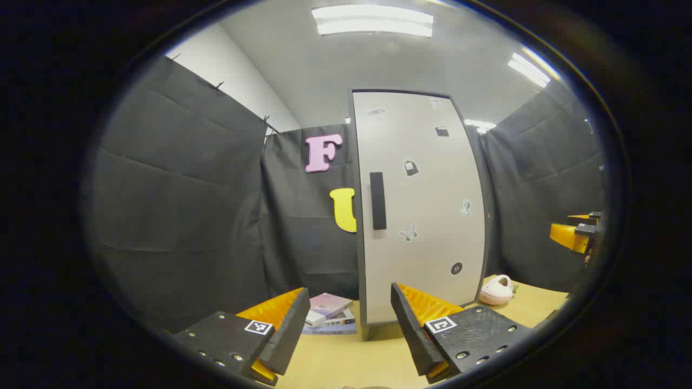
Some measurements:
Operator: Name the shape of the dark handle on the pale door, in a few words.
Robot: tall, narrow rectangle
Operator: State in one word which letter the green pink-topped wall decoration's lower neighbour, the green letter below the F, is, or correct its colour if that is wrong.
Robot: Yellow
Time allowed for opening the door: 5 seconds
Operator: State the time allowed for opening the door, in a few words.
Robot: 5 seconds
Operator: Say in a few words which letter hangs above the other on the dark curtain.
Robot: the F above the U
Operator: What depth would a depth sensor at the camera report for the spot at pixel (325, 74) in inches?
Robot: approximately 75.3 inches
